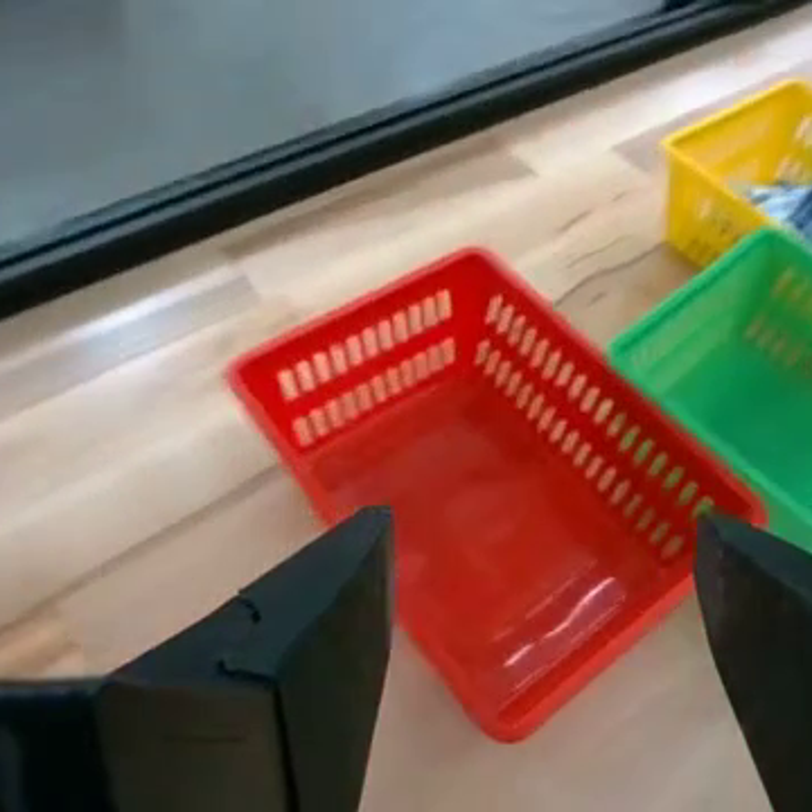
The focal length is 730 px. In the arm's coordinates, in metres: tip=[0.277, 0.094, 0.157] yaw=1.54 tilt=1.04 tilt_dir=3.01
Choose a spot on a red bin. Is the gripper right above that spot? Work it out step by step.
Red bin: pixel (492, 486)
Where the gripper would land: (435, 799)
Gap right in the image ≈ 0.019 m
Gap up in the image ≈ 0.122 m
Image right, in the arm's axes = (cos(yaw), sin(yaw)) = (cos(1.54), sin(1.54)) = (0.031, 1.000)
Image up, in the arm's axes = (-sin(yaw), cos(yaw)) = (-1.000, 0.031)
Move = gap right · image right + gap up · image up = 0.019 · (0.031, 1.000) + 0.122 · (-1.000, 0.031) = (-0.121, 0.023) m
New position = tip + move = (0.277, 0.094) + (-0.121, 0.023) = (0.156, 0.117) m
Length of the move = √((-0.121)² + 0.023²) = 0.123 m
Lined up (within 0.02 m)? 0.123 ≥ 0.02, so no
